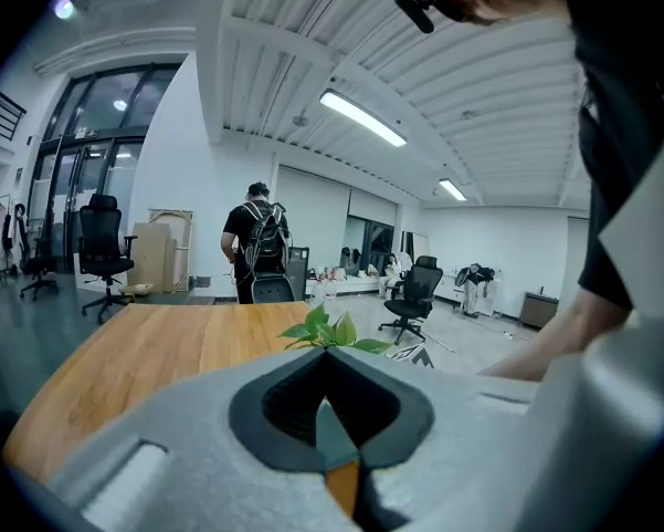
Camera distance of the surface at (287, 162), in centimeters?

Somewhere near 273.4 cm.

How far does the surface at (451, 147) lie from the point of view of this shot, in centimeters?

The camera is 197.3 cm from the surface at (451, 147).

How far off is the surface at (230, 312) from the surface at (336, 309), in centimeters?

That's roughly 237.4 cm.

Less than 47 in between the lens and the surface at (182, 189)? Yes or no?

no

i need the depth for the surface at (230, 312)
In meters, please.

0.729 m from the camera.

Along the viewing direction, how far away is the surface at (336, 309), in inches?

Roughly 116.6 in from the viewpoint.

